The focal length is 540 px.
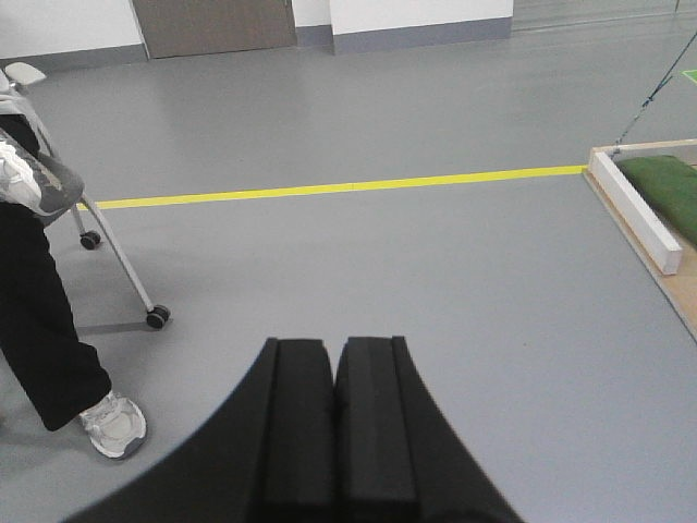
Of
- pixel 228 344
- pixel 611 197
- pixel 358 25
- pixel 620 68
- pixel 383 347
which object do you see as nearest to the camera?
pixel 383 347

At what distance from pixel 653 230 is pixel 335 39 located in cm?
209.1

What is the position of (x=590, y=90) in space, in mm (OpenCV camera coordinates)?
(1065, -610, 2277)

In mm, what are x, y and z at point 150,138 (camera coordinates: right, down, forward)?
(-820, -435, 2409)

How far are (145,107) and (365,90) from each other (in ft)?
3.649

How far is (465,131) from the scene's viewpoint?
2.121 meters

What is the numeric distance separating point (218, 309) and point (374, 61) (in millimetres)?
1892

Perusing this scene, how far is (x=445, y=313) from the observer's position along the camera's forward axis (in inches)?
52.77

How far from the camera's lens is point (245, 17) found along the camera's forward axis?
316.7cm

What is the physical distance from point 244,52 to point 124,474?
2.686 meters

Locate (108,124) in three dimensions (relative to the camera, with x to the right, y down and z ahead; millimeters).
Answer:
(-1085, -536, 2598)

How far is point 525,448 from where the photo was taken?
1034 millimetres

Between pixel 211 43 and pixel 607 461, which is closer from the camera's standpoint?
pixel 607 461

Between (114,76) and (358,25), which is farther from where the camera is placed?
(114,76)

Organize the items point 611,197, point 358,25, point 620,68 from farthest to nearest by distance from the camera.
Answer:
point 358,25, point 620,68, point 611,197

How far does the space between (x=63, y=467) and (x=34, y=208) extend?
23.02 inches

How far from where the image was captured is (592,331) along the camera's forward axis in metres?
1.241

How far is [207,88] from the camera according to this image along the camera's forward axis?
2.842 m

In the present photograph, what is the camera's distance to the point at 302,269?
1546 millimetres

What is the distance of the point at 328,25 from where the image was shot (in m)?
3.138

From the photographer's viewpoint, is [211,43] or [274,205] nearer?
[274,205]

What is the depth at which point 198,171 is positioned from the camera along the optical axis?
211.0cm

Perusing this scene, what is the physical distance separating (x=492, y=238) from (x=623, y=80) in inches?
50.76
